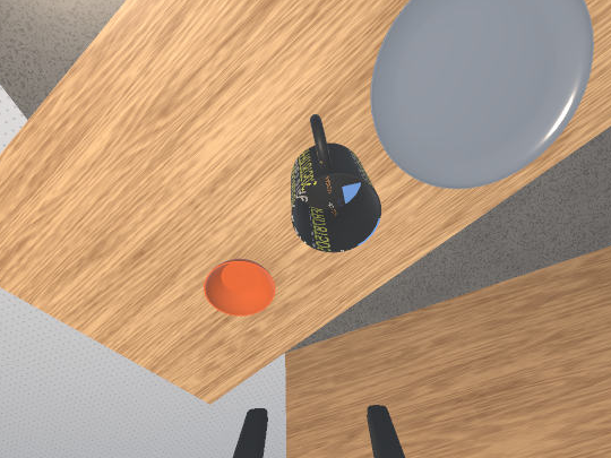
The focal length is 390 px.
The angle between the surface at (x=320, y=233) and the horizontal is 89°.
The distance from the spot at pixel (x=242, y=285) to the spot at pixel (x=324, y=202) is 0.145 meters.
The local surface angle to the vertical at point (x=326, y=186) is 90°.
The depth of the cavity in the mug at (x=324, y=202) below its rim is 0.081 meters.
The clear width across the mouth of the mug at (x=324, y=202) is 0.078 meters.
